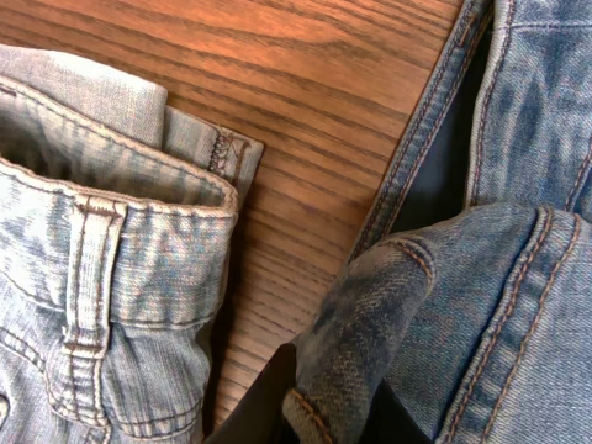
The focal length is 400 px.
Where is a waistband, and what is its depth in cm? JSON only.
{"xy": [163, 220], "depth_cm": 11.2}
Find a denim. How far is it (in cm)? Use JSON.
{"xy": [83, 216], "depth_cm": 10.5}
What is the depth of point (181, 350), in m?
0.133
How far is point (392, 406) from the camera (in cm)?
6.5
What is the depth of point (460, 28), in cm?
13.9
